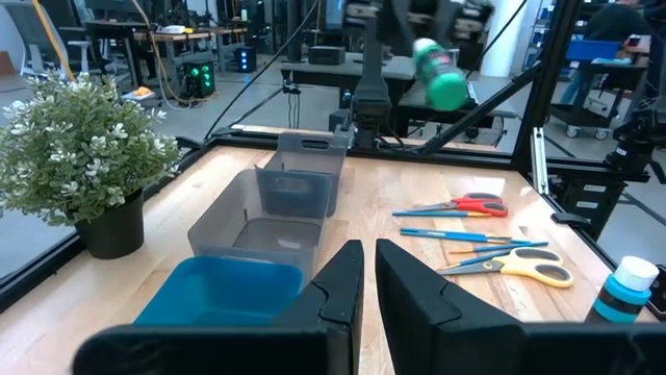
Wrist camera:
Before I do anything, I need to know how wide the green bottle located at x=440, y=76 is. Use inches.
Around 1.2 inches.
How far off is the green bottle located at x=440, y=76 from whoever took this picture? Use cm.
Around 30.0 centimetres.
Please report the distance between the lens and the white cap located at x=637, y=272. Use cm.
Around 31.0 centimetres.
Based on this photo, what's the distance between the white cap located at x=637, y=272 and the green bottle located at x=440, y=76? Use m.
Around 0.258 metres.
